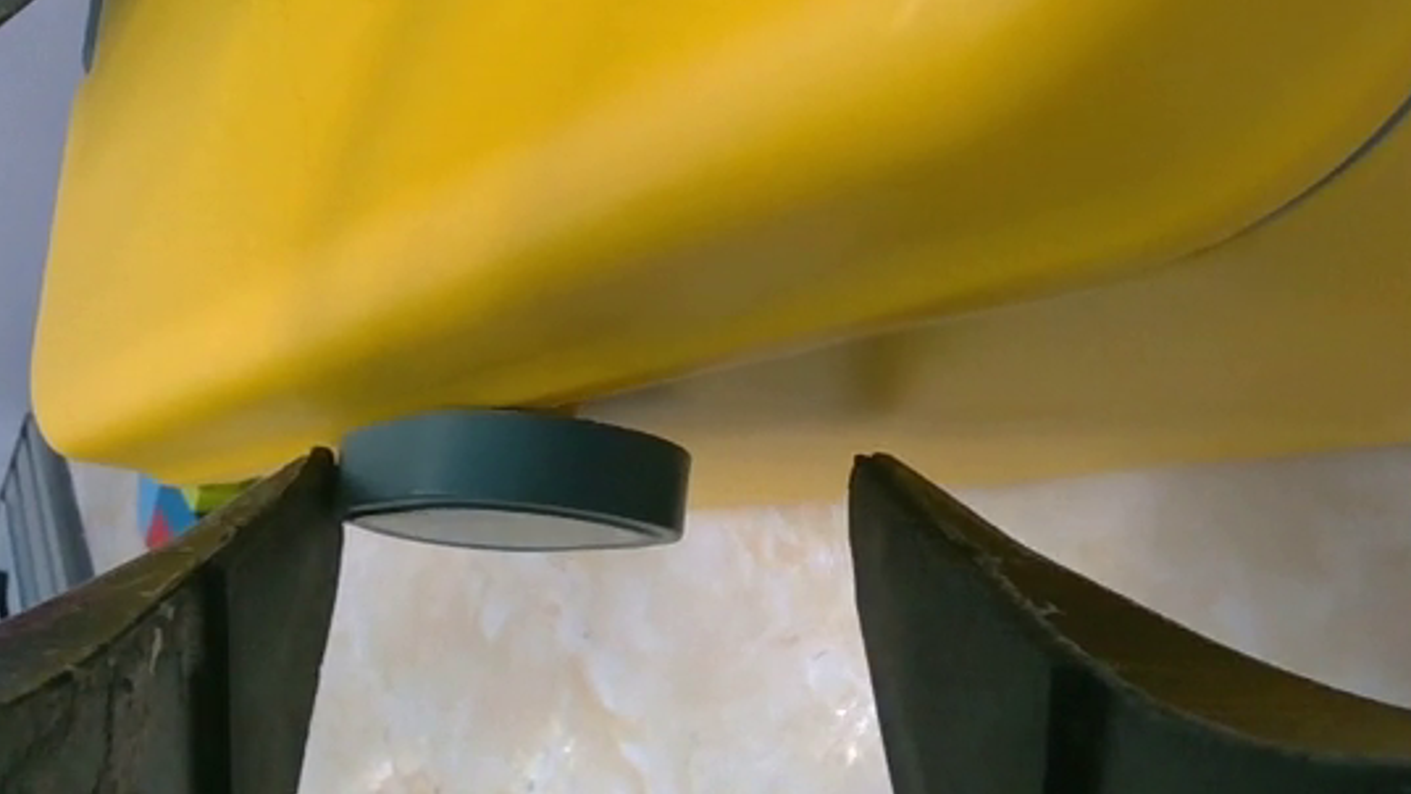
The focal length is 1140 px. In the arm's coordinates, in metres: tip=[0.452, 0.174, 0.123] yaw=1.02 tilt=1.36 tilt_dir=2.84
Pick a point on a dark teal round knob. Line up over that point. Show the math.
Dark teal round knob: pixel (511, 477)
Spot straight below the gripper: (596, 479)
Offset right in the image ≈ 0.014 m (measured parallel to the ground, though from here the point appears left of the landing spot)
Offset up in the image ≈ -0.006 m
Image right, in the arm's axes = (cos(yaw), sin(yaw)) = (cos(1.02), sin(1.02)) = (0.523, 0.852)
Image up, in the arm's axes = (-sin(yaw), cos(yaw)) = (-0.852, 0.523)
Move = offset right · image right + offset up · image up = 0.014 · (0.523, 0.852) + (-0.006) · (-0.852, 0.523) = (0.012, 0.009) m
Target = tip + move = (0.452, 0.174) + (0.012, 0.009) = (0.464, 0.183) m
Length of the move = √(0.012² + 0.009²) = 0.015 m
Already lined up (within 0.02 m)? 0.015 < 0.02, so yes
